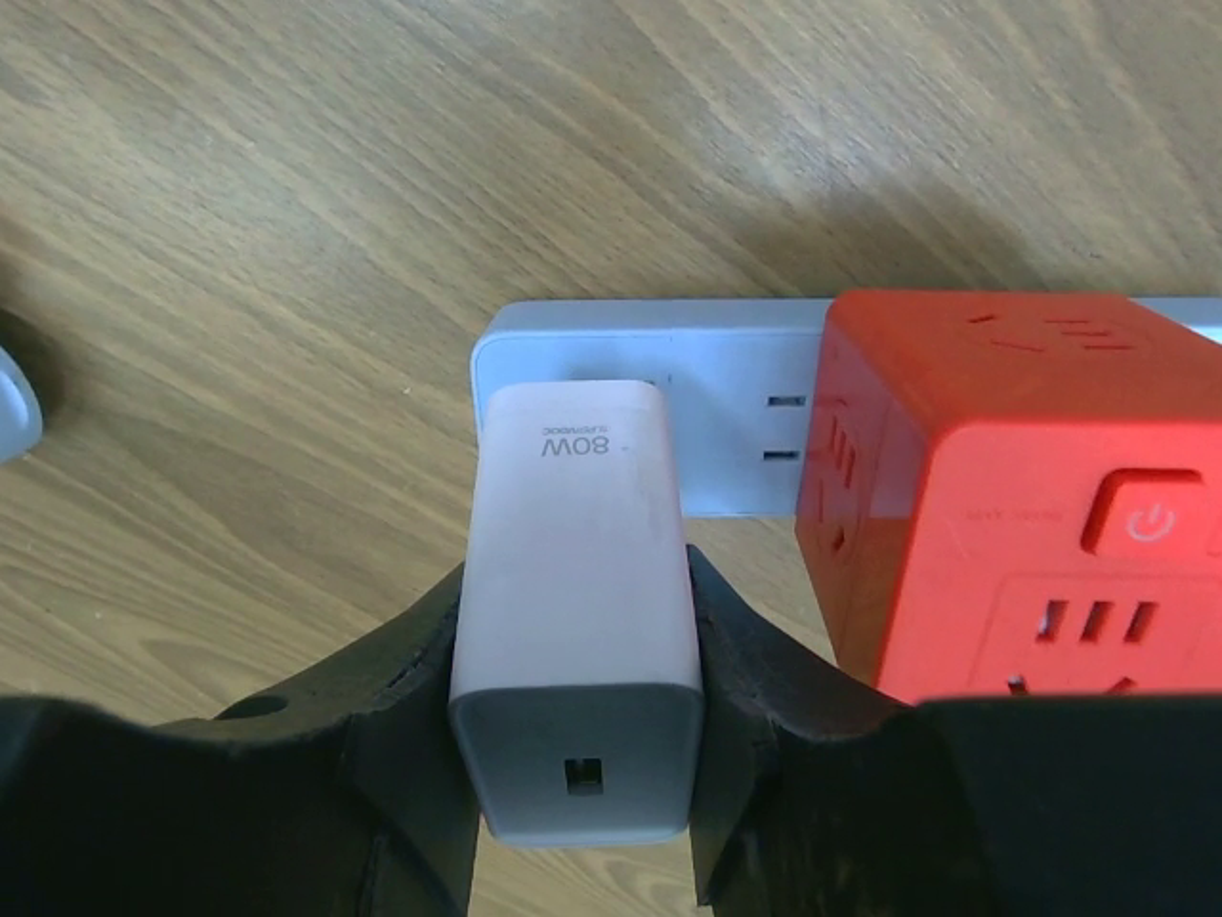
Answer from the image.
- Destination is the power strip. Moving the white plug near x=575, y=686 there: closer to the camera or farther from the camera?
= farther
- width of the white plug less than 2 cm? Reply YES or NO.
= NO
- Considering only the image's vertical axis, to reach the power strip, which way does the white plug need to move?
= up
